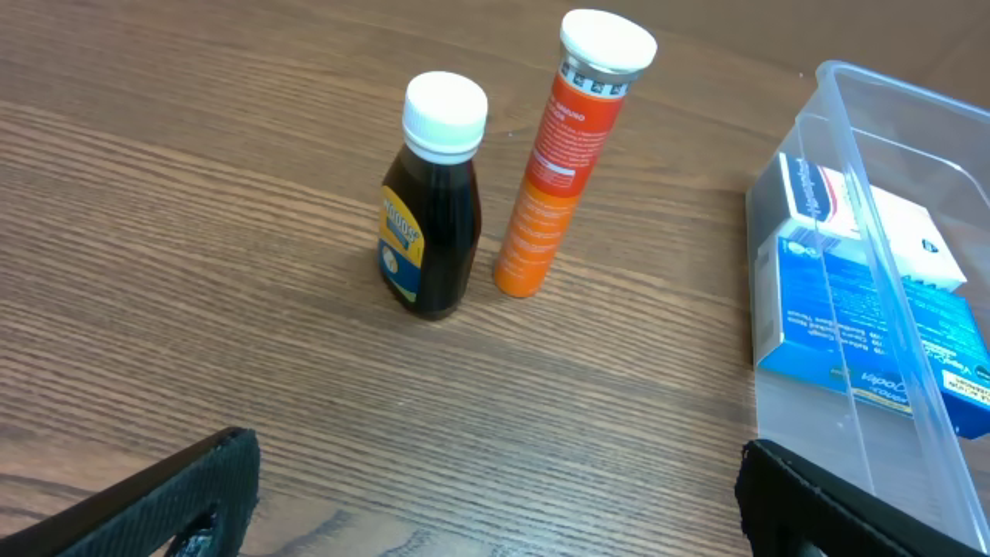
[request] The container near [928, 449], left or right of the fingertips, and how much in cm?
[reply] 14.0 centimeters to the right
[request] The orange tube, left or right of the fingertips, and how much in cm?
[reply] 2.8 centimeters to the right
[request] The white cap, left or right of the fingertips, and how much in cm?
[reply] 1.7 centimeters to the left
[request] What is the depth value of the container in cm?
[reply] about 16.0 centimeters
[request] In this picture, how far from the camera is the white cap in cm?
[reply] about 17.2 centimeters
[request] What's the remaining forward stroke to the orange tube in cm?
[reply] about 13.0 centimeters
